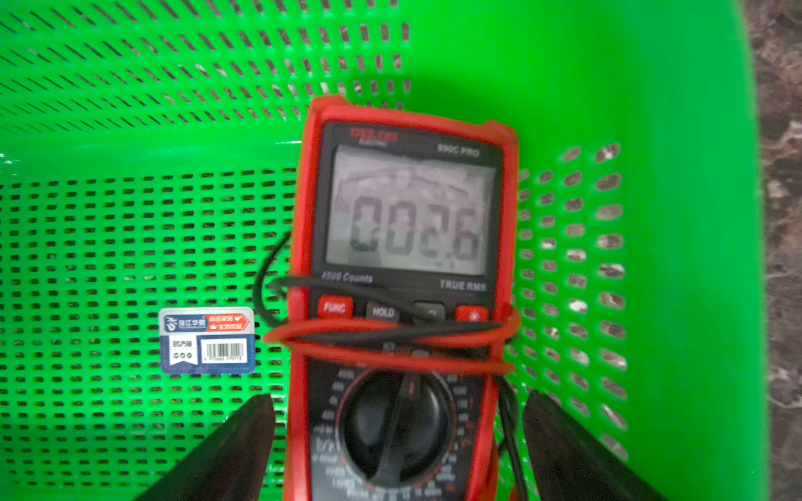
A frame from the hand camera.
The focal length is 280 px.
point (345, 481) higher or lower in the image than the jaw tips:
Lower
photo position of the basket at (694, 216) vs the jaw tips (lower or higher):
Higher
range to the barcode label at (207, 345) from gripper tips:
122 mm
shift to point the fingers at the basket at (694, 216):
Right by 63 mm; up by 67 mm
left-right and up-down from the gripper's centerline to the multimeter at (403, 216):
Right by 1 mm; up by 57 mm
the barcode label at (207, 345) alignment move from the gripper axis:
Left by 107 mm; down by 26 mm
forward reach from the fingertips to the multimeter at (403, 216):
23 mm
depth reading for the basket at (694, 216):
60 mm
